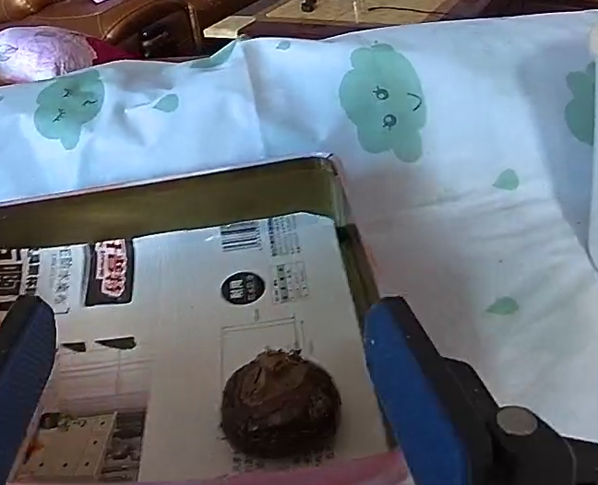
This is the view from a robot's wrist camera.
Which is the far one, the point at <268, 64> or the point at <88, 193>? Reply in plain English. That's the point at <268, 64>.
What distance is the point at <336, 394> from the camera at? Give it in centimeters. Reply in plain English. I'd say 17.6 centimeters.
In this picture, how far from the camera is the point at <191, 254>? Give it in centimeters. Reply in plain English. 26.2 centimeters.
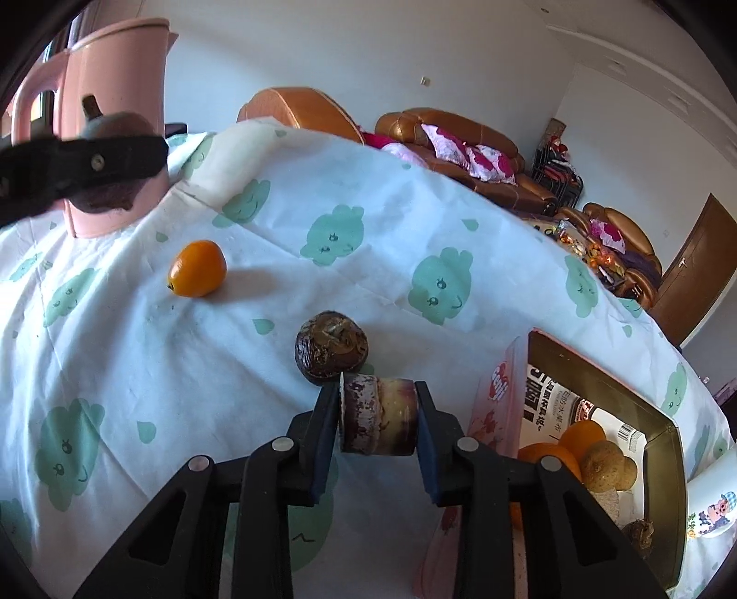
Which is the far one, the point at <406, 354> or the point at <143, 375>? Reply in plain English. That's the point at <406, 354>.
What distance is the point at <297, 167> from the camera at? Give it in centimeters. Reply in plain English. I'd say 22.8 centimeters.
In this picture, how far from the camera is the point at <248, 255>? Give it in centimeters. Reply in plain English. 19.7 centimeters.
